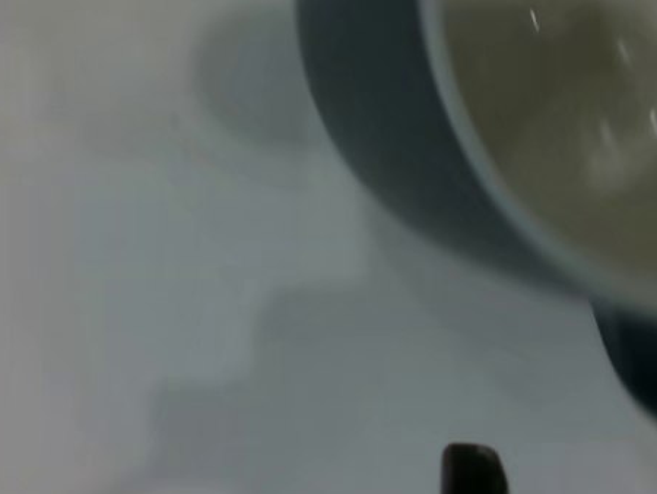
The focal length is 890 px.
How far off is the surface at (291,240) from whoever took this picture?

The camera is 18.8 cm from the surface at (291,240).

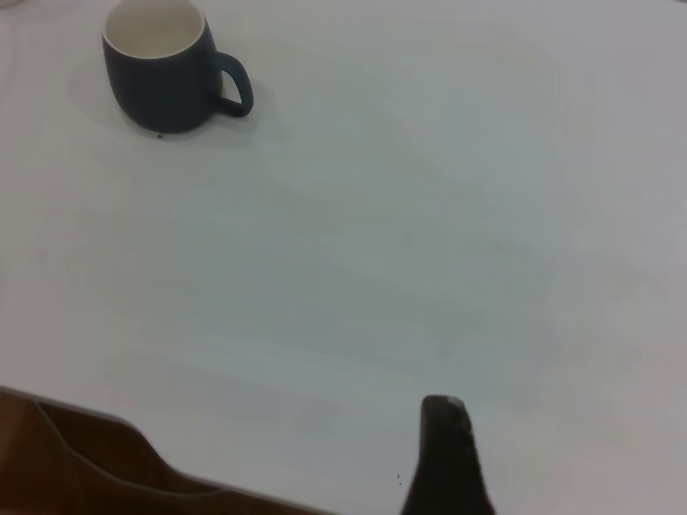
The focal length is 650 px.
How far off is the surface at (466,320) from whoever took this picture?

The camera is 50.0 cm from the surface at (466,320).

